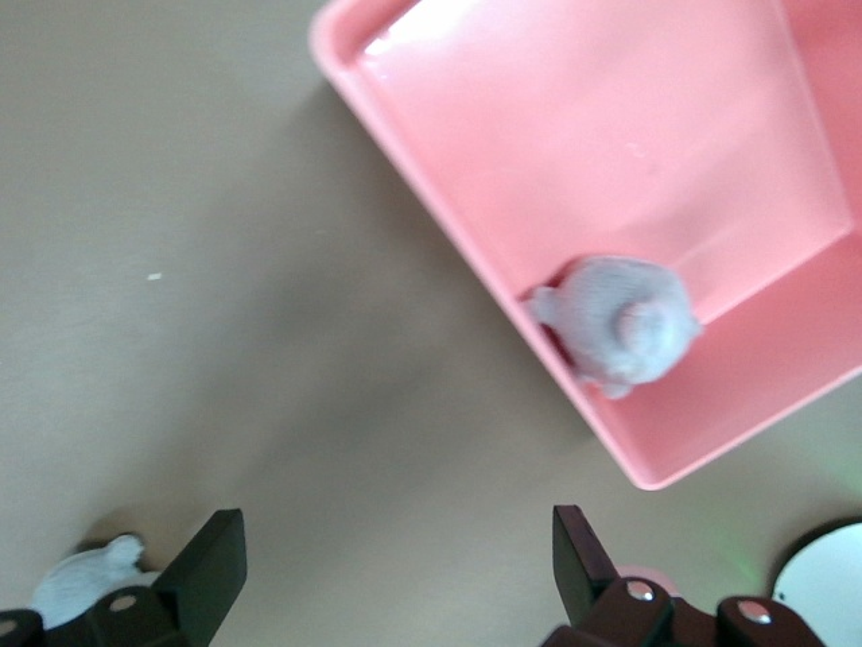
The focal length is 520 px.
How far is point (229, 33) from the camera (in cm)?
28.4
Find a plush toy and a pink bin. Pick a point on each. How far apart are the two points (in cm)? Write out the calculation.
Plush toy: at (621, 316), depth ≈ 31.2 cm
Pink bin: at (678, 134), depth ≈ 33.2 cm
Difference in the image plane ≈ 12.5 cm
Depth difference = 33.2 - 31.2 = 2.0 cm
Distance = sqrt(difference in the image plane^2 + depth difference^2) = sqrt(12.5^2 + 2.0^2) = 12.7 cm
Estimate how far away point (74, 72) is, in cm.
28.5
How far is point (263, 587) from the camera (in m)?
0.471
